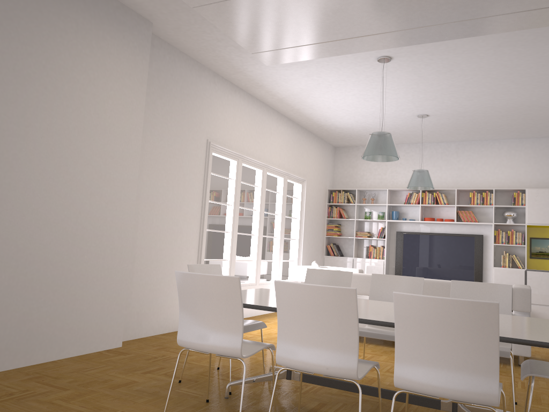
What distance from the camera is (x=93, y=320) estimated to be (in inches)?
180

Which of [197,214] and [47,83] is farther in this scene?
[197,214]

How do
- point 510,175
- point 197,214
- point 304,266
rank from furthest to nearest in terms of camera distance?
point 510,175 → point 304,266 → point 197,214

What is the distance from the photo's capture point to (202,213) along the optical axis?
6.39m

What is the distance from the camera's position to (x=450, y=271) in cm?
931

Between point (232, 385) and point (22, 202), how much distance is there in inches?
89.4

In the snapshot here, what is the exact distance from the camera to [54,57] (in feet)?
13.7

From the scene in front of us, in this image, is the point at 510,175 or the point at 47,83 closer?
the point at 47,83

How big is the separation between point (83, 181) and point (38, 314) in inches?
48.6

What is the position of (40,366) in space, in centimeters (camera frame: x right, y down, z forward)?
(-196, 143, 399)

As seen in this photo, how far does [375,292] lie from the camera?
14.3ft

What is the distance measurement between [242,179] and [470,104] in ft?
12.2

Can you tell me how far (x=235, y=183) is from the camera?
7161mm

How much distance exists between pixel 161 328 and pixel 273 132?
3931 millimetres

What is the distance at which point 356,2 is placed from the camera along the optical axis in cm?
425

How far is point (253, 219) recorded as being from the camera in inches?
304

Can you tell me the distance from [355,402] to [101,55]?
3860mm

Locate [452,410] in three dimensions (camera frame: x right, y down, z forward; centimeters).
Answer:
(115, 138, 306)

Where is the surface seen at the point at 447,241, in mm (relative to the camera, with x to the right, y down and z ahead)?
(3418, 891, 9397)

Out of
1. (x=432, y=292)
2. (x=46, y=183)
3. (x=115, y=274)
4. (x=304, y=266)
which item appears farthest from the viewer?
(x=304, y=266)

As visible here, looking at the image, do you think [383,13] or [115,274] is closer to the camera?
[383,13]

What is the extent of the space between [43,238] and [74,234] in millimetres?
314

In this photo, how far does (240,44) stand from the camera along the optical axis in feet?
17.3
